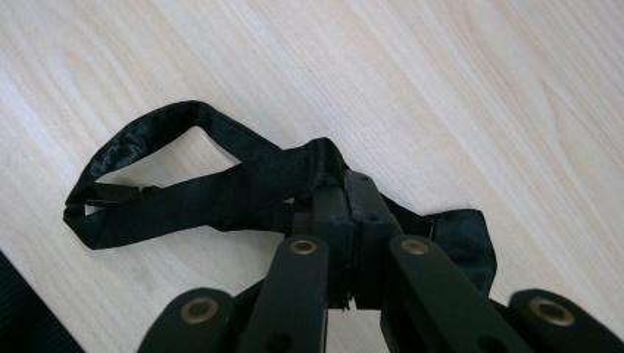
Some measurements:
Question: How far is the spot near (184, 194) from where the picture was taken in centimetres?
Answer: 11.2 centimetres

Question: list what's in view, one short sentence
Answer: A looped black fabric band with a small slider, the black gripper fingers, a light wood-grain surface and something dark in the bottom left corner.

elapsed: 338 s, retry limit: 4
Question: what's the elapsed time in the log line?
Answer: 338 s

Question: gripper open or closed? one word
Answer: Closed

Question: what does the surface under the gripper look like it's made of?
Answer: It looks like pale wood or a wood-grain laminate.

